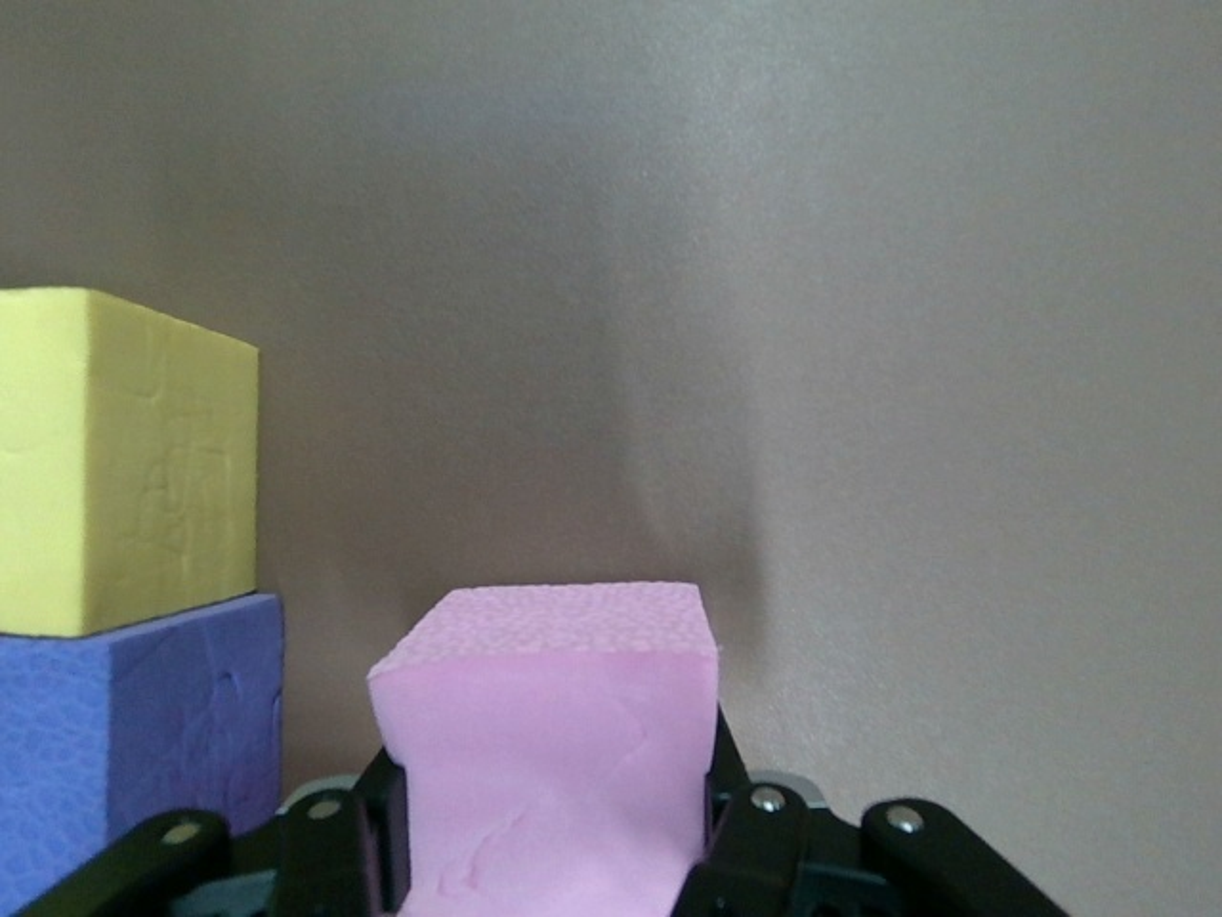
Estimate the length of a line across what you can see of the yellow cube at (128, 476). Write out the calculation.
Physical size ≈ 6.2 cm
Edge pixels: (128, 302), (128, 623)
Size in pixels = 623 - 302 = 321 px
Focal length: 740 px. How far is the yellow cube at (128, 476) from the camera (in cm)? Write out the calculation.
Depth = focal length × physical size / size in pixels = 740 × 6.2 / 321 = 14.3 cm
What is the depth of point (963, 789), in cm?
18.4
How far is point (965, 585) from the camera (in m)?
0.18
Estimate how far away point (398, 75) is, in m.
0.19
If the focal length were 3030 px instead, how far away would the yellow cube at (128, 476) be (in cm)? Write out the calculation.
Depth = focal length × physical size / size in pixels = 3030 × 6.2 / 321 = 58.5 cm
